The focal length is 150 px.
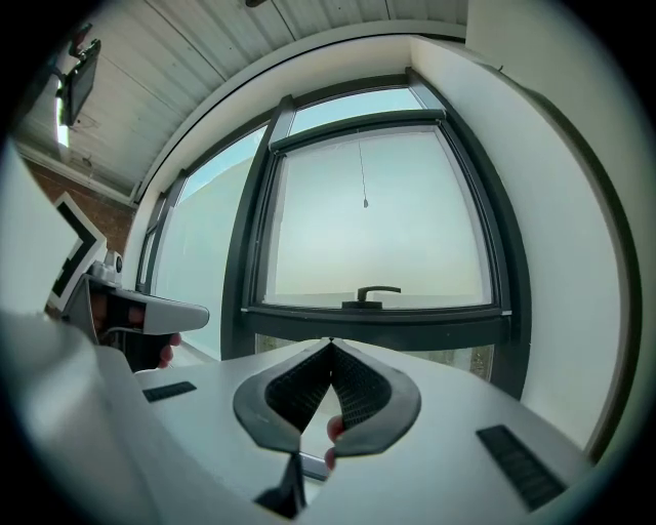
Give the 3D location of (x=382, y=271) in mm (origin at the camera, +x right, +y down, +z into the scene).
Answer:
(163, 25, 470)

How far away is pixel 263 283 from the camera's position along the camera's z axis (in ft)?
1.896

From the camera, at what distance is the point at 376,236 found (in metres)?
0.500

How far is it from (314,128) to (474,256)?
82.8cm

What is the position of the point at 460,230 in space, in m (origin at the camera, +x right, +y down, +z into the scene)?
(0.426, -0.108, 0.414)

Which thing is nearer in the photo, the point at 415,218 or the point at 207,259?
the point at 415,218

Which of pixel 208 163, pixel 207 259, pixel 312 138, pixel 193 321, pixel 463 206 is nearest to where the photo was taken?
pixel 193 321

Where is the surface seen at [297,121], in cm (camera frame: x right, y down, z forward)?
(-22.7, -97.8, 83.3)

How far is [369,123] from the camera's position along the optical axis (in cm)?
51.5

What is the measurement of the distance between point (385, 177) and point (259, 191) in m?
0.529

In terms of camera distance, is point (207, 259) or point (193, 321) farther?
point (207, 259)

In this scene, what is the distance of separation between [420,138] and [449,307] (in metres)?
0.704

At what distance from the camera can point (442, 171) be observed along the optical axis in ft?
1.539

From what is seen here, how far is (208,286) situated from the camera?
0.702 metres

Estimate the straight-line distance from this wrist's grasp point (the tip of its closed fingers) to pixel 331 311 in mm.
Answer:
336

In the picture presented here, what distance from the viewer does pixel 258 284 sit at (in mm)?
551

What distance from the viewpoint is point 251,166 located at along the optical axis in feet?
2.085

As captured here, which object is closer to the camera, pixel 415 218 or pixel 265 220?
pixel 415 218

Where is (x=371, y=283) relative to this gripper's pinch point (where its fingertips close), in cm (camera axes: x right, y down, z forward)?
(13.5, 1.1, 36.5)

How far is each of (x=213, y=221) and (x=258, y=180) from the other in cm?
46.3

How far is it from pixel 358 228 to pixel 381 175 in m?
0.245

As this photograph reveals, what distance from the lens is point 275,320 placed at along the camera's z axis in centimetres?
47.4

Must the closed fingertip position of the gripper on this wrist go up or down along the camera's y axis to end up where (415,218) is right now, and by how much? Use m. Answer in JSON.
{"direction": "up", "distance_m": 0.202}

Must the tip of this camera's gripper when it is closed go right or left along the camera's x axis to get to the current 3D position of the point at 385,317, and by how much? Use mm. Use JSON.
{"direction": "right", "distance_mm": 149}

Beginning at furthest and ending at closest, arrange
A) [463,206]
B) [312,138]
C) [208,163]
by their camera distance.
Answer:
[208,163] → [312,138] → [463,206]

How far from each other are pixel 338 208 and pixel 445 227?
38.1 cm

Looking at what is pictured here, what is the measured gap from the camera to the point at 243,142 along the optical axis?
975mm
